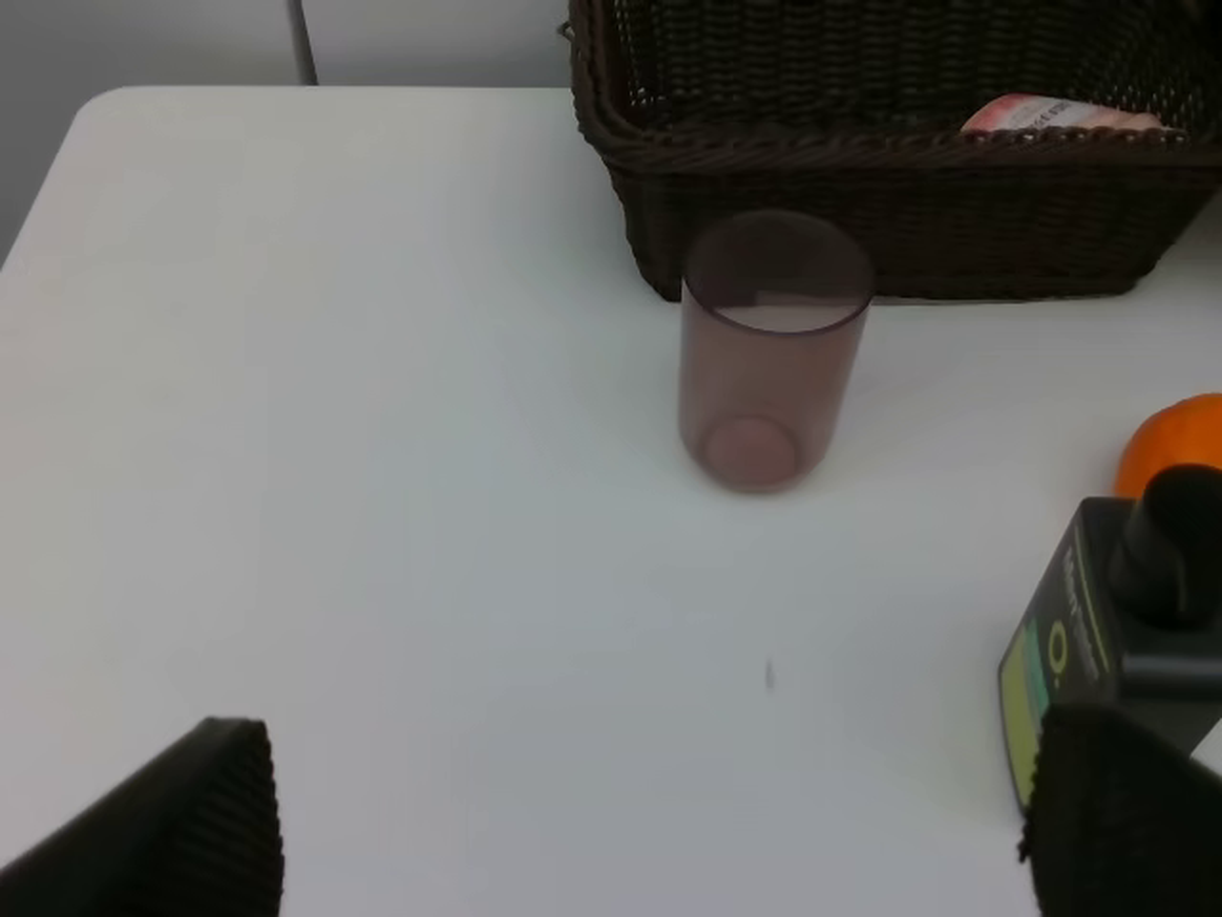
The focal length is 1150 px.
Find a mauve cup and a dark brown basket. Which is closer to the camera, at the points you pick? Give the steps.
Mauve cup: pixel (772, 354), depth ≈ 39.9 cm
Dark brown basket: pixel (900, 172), depth ≈ 46.7 cm
Comparison: 39.9 < 46.7
Closer: mauve cup
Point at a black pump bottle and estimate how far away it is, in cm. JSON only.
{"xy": [1117, 642], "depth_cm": 30.6}
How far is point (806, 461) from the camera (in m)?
0.460
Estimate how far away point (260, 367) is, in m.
0.511
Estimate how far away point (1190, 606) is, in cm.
29.5
